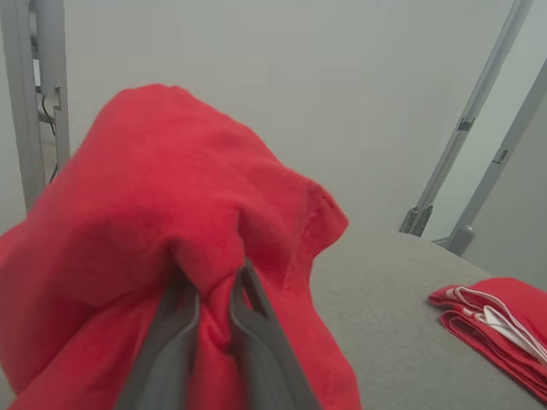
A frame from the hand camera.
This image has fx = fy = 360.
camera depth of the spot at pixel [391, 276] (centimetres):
49.9
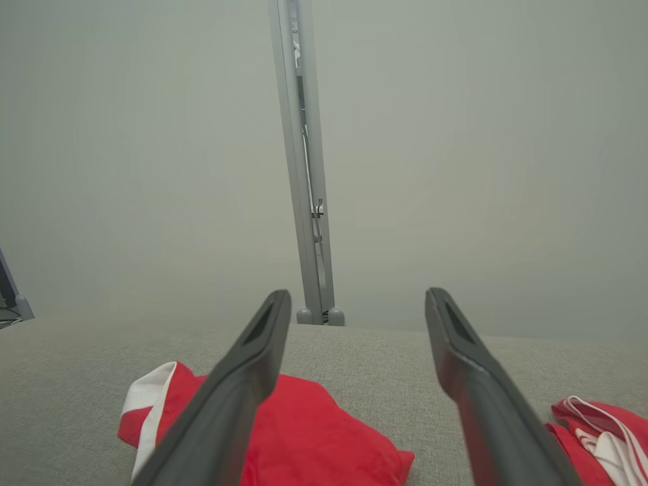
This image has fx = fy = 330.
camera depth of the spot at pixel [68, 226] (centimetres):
92.8
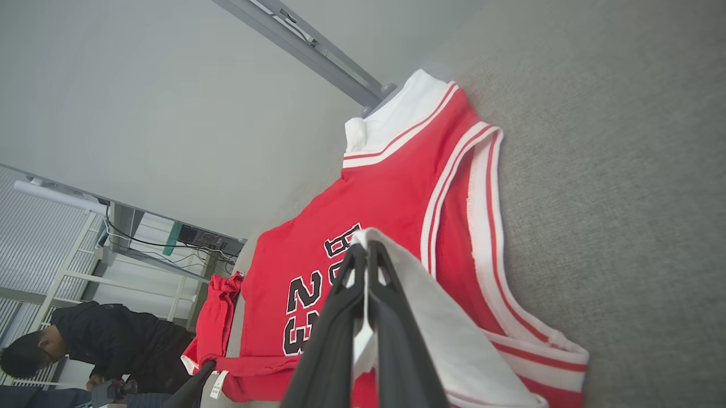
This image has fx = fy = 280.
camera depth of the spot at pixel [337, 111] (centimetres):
72.7
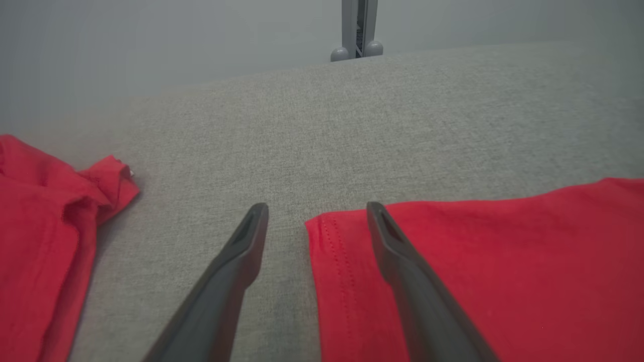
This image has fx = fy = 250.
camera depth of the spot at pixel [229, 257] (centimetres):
7.5
